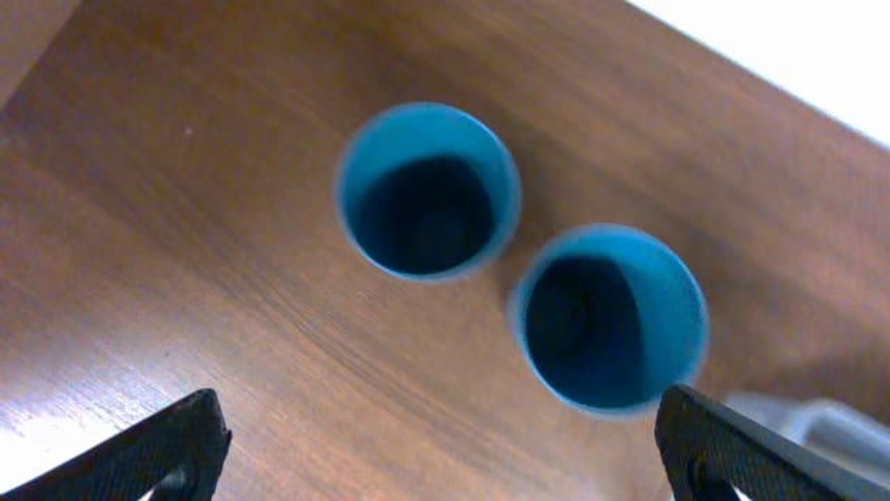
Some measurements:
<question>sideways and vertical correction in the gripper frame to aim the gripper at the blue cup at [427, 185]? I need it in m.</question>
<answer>left by 0.01, down by 0.04</answer>
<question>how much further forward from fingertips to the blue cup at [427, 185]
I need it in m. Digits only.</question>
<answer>0.27</answer>
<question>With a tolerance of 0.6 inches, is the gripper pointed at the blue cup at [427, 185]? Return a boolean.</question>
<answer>False</answer>
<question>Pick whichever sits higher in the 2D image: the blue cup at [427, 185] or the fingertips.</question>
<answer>The blue cup at [427, 185]</answer>
